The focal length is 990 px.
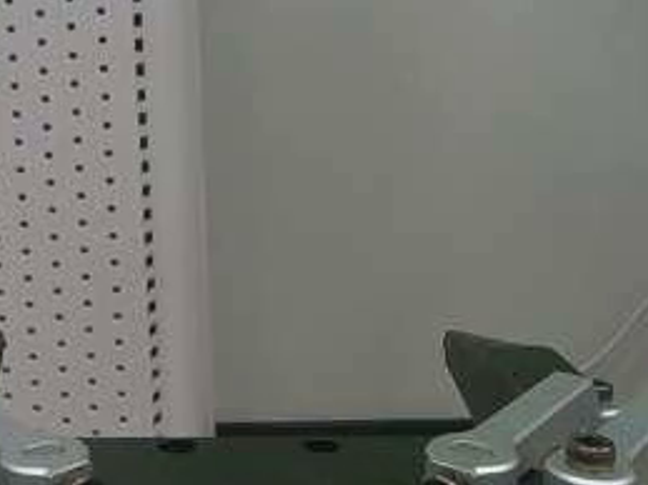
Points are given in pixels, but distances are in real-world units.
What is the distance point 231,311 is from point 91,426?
0.55 metres

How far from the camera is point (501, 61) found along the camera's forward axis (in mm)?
1077

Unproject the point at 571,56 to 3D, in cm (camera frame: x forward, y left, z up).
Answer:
(108.2, -26.0, 20.0)

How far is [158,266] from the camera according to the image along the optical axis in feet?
1.89

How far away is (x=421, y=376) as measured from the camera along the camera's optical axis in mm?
1164

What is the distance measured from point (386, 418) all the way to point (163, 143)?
660 mm

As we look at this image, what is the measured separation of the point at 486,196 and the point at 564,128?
0.11 meters

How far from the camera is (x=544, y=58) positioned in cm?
108.0

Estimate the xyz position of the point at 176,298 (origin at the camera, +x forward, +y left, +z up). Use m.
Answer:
(0.587, 0.088, -0.033)

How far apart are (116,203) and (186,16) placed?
4.56 inches

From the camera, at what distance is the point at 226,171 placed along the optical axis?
1085 millimetres

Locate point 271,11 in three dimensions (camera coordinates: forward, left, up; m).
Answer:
(1.043, 0.056, 0.248)

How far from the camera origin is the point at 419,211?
3.655ft

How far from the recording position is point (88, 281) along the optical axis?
56.3cm

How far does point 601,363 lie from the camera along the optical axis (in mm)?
1151

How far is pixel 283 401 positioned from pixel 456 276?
241 millimetres

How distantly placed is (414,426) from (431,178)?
27.5 cm

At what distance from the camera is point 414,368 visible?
116.1 centimetres
